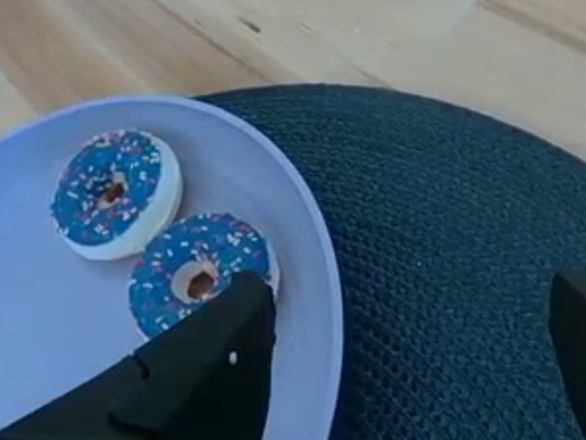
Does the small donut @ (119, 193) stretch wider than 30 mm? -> Yes.
